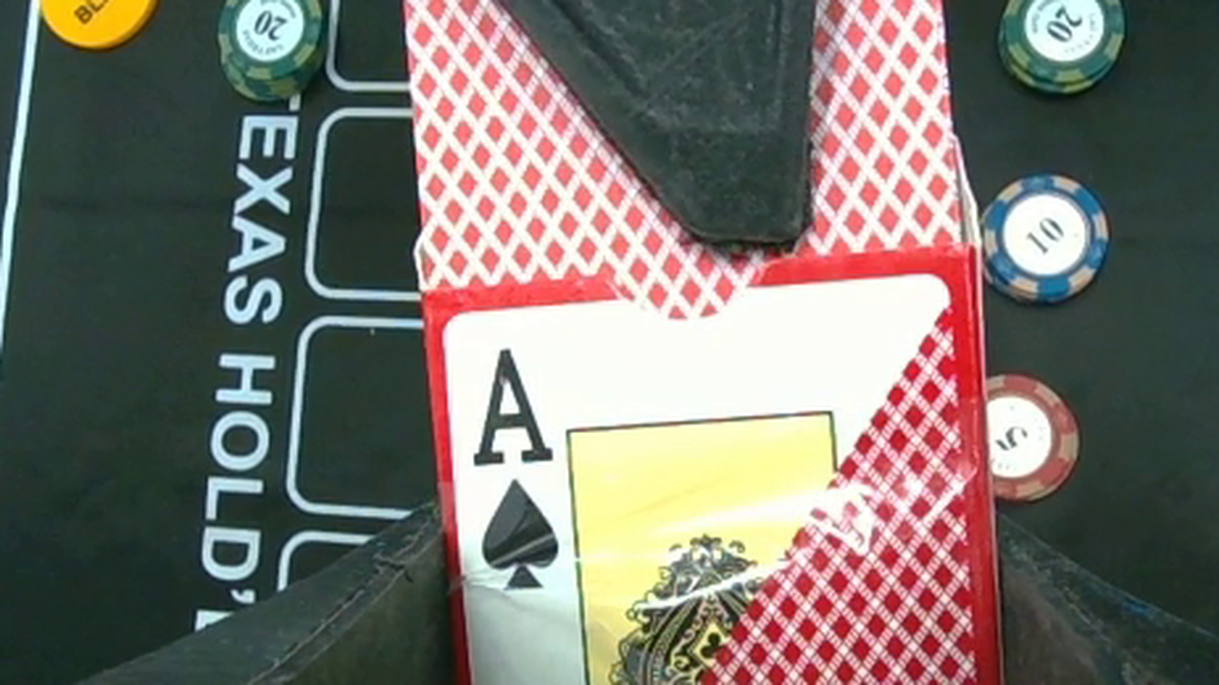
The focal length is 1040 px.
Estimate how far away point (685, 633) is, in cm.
11.6
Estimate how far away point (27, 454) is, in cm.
38.8
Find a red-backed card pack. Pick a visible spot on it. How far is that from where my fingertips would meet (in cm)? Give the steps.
Where the fingertips would meet: at (720, 524), depth: about 14.9 cm
Red-backed card pack: at (720, 507), depth: about 11.8 cm
Forward = object depth - fingertip depth = 11.8 - 14.9 = -3.1 cm
Right of the fingertips: about 0.0 cm
Down from the fingertips: about -0.6 cm
Distance = sqrt(forward^2 + right^2 + down^2) = sqrt((-3.1)^2 + 0.0^2 + (-0.6)^2) = 3.2 cm
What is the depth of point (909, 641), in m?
0.116
